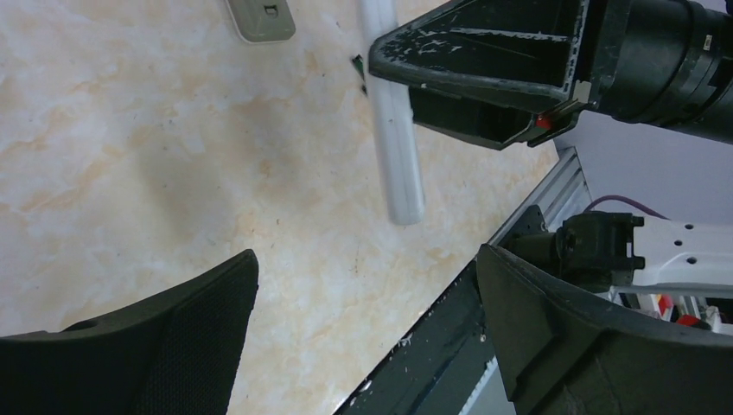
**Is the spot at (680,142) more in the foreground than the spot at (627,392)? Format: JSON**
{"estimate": false}

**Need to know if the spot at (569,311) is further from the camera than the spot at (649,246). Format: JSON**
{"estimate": false}

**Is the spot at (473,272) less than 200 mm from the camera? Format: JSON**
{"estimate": false}

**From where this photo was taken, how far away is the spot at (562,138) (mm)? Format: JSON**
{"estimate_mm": 711}

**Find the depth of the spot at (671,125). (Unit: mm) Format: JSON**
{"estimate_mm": 191}

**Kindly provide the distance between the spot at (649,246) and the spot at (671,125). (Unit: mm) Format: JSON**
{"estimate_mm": 243}

